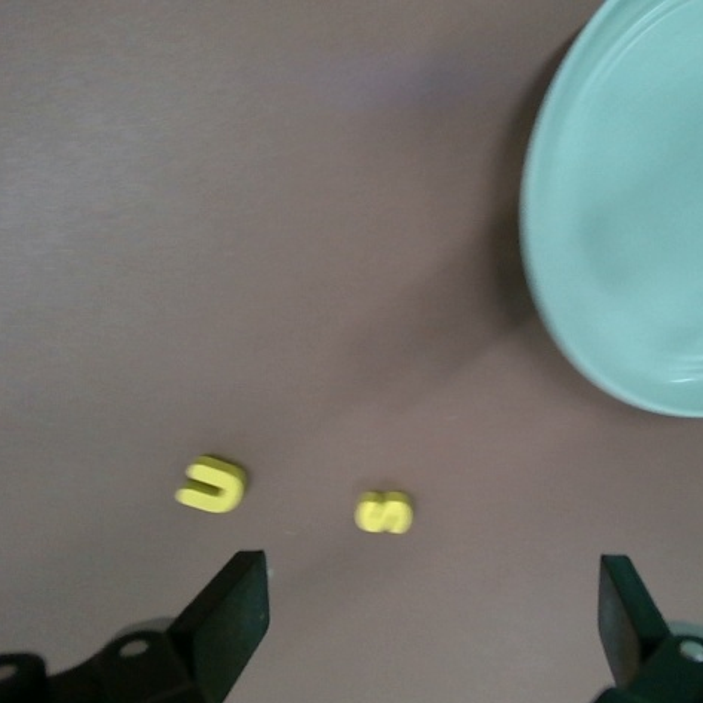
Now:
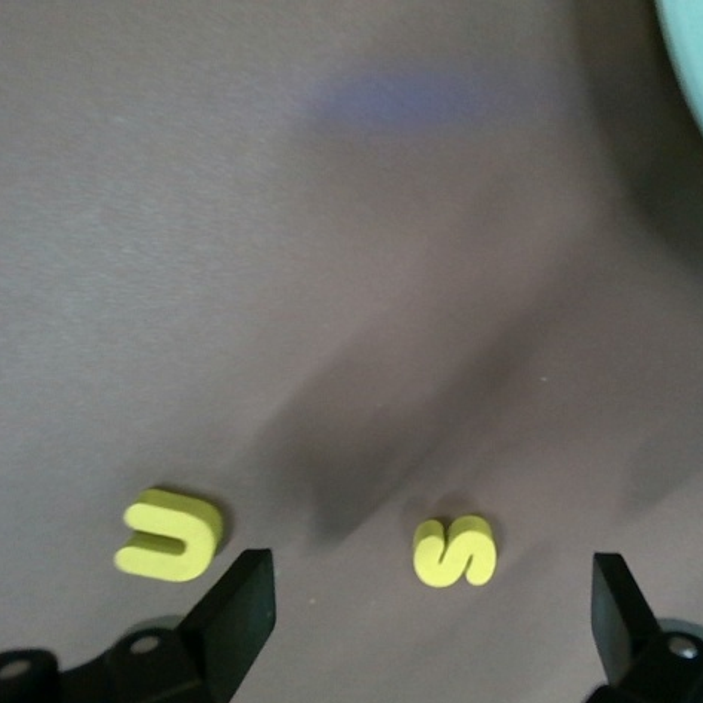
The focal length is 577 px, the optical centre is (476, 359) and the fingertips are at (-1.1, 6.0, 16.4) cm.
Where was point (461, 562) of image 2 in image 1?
[388, 519]
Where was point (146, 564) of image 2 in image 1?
[196, 500]
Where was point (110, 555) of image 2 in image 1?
[173, 491]
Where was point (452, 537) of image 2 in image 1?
[384, 503]
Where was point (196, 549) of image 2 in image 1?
[229, 493]
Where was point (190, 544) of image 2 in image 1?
[226, 490]
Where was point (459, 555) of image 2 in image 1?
[388, 515]
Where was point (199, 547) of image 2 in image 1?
[231, 492]
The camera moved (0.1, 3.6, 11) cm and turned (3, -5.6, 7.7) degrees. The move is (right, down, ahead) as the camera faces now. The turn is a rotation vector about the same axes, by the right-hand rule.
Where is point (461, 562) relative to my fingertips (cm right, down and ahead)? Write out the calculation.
Same point in image 1: (388, 519)
Lens distortion: small
With the camera's turn undone = (388, 519) rotated by (-3, 5.6, -7.7) degrees = (468, 557)
Disparity in x = 468 − 461 = 7 px, too small to triangulate
Estimated depth ≈ 17.1 cm
Right of the camera = (x − centre x) × depth / focal length = (461 − 476) × 17.1 / 577 = -0.4 cm
Down from the camera = (y − centre y) × depth / focal length = (562 − 359) × 17.1 / 577 = 6.0 cm
From the fingertips = (right, down, depth) − fingertips = (-0.4, 6.0, 17.1) − (-1.1, 6.0, 16.4) = (0.7, 0.0, 0.7) cm
Would the fingertips close on that exact spot? maybe
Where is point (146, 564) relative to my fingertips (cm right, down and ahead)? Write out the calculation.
Same point in image 1: (196, 500)
Lens distortion: small
With the camera's turn undone = (196, 500) rotated by (-3, 5.6, -7.7) degrees = (281, 558)
Disparity in x = 281 − 146 = 135 px
Pixels from centre = 281 − 476 = -195 px
Depth = (focal length × move right − pixels from centre × move ahead) / disparity = (577 × 0.1 − (-195) × 11) / 135 = (57.7 − (-2145)) / 135 = 2202.7 / 135 = 16.3 cm
Right of the camera = (x − centre x) × depth / focal length = (146 − 476) × 16.3 / 577 = -9.3 cm
Down from the camera = (y − centre y) × depth / focal length = (564 − 359) × 16.3 / 577 = 5.8 cm
From the fingertips = (right, down, depth) − fingertips = (-9.3, 5.8, 16.3) − (-1.1, 6.0, 16.4) = (-8.2, -0.2, -0.1) cm
Would the fingertips close on that exact spot? no
